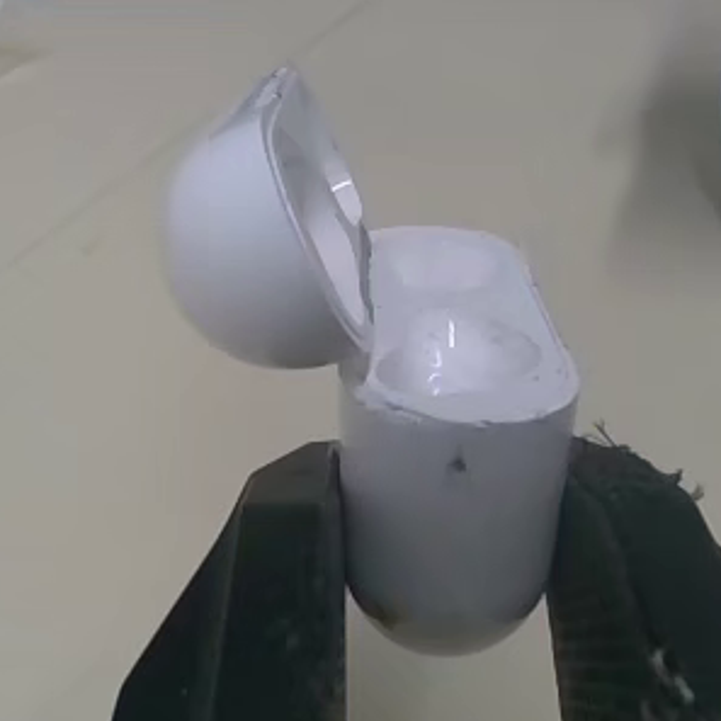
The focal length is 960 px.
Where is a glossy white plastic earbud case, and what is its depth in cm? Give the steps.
Pixel: (457, 375)
Opposite edges: (244, 103), (540, 596)
Span in pixels = √((540 - 244)² + (596 - 103)²) = 575 px
Physical span ≈ 5.0 cm
Depth = focal length · physical span / span in pixels = 960 · 5.0 / 575 = 8.3 cm
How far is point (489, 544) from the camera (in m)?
0.081
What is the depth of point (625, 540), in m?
0.073
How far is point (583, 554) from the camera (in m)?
0.078
